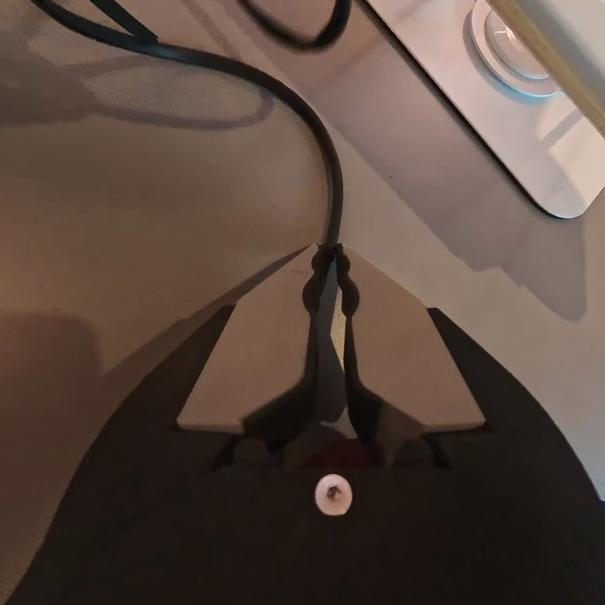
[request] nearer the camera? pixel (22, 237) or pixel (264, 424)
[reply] pixel (264, 424)
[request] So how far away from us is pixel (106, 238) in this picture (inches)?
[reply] 5.4
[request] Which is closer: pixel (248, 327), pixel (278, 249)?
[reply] pixel (248, 327)
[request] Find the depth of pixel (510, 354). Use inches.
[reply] 6.6
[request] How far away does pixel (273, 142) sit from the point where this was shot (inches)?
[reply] 6.2
